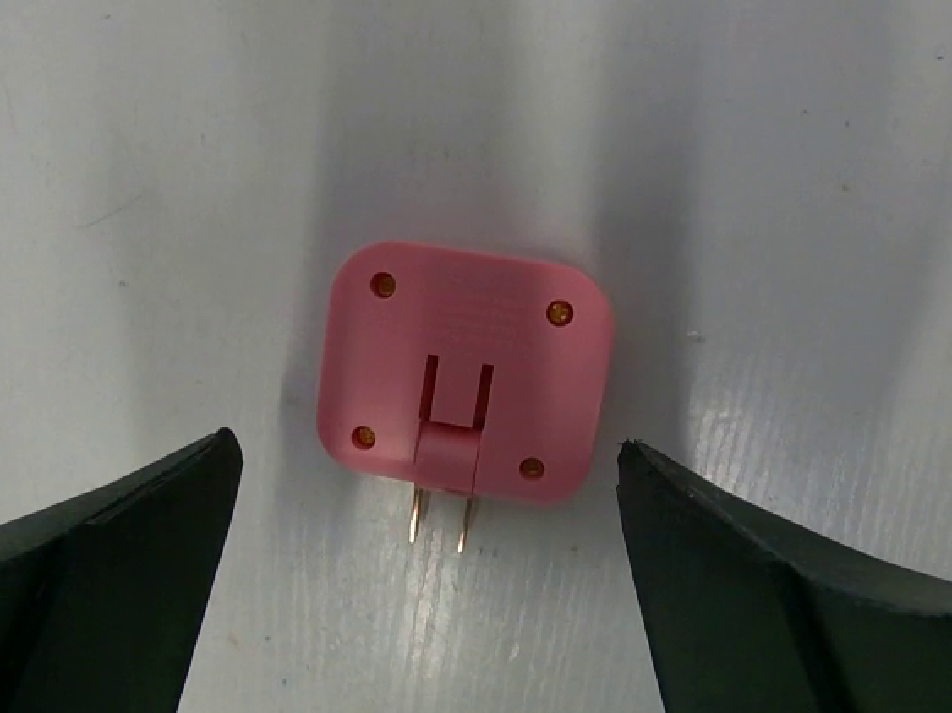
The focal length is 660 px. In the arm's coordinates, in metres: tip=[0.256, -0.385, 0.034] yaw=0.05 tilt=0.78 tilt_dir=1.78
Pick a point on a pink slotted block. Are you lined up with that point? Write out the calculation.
Pink slotted block: pixel (467, 384)
Going straight down, the gripper lands at: (430, 450)
Gap right in the image: about 0.009 m
Gap up in the image: about 0.016 m
Image right, in the arm's axes = (cos(yaw), sin(yaw)) = (cos(0.05), sin(0.05)) = (0.999, 0.050)
Image up, in the arm's axes = (-sin(yaw), cos(yaw)) = (-0.050, 0.999)
Move = gap right * image right + gap up * image up = 0.009 * (0.999, 0.050) + 0.016 * (-0.050, 0.999) = (0.008, 0.016) m
New position = tip + move = (0.256, -0.385) + (0.008, 0.016) = (0.264, -0.369) m
Distance to move = sqrt(0.008^2 + 0.016^2) = 0.018 m
Lined up (within 0.02 m)? 0.018 < 0.02, so yes
